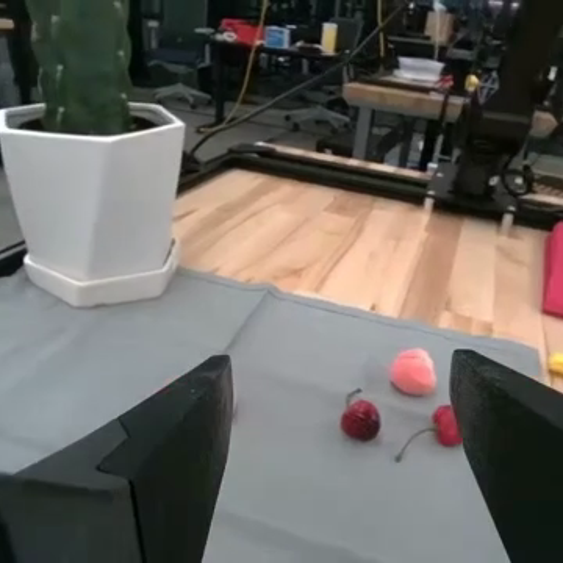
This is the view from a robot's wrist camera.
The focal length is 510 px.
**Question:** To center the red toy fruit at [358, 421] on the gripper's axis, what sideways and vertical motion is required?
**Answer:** right 1.1 in / down 4.9 in

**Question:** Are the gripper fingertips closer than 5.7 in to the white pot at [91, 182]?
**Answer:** no

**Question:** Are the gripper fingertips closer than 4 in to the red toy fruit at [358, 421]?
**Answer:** no

